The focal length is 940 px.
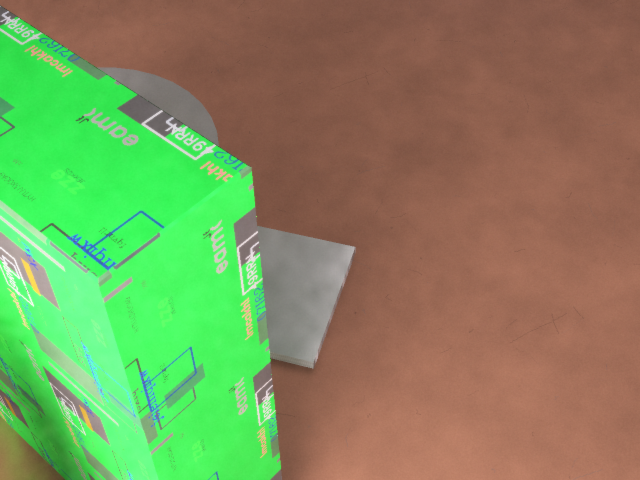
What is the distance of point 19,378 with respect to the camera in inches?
15.58

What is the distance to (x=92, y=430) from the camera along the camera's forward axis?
0.357 m

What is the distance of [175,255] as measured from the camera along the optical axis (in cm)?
26.8

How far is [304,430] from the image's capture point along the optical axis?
483mm

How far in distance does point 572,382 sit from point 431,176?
0.167 meters

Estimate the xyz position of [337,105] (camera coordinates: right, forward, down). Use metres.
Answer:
(0.012, 0.649, -0.092)

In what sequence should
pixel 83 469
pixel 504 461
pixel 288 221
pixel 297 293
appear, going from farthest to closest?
pixel 288 221, pixel 297 293, pixel 504 461, pixel 83 469

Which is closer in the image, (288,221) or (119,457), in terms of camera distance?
(119,457)

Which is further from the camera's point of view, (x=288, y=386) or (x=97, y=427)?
(x=288, y=386)

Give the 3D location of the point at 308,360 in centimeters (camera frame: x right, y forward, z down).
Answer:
(-0.6, 50.4, 6.4)

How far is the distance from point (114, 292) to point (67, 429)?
6.17 inches

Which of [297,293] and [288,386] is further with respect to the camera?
[297,293]

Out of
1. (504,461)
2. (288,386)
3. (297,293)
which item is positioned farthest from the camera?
(297,293)

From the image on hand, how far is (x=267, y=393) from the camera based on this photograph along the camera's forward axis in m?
0.363

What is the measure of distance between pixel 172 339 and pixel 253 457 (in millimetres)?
112

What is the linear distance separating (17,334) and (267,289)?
0.205 m

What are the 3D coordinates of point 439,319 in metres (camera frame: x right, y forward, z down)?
(0.067, 0.528, 0.044)

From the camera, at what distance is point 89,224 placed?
0.260 meters

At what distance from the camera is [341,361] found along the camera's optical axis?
51.1 cm

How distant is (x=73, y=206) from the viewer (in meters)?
0.264

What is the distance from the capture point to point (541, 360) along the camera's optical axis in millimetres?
509

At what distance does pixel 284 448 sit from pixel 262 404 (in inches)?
4.73

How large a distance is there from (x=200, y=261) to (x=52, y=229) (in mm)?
44
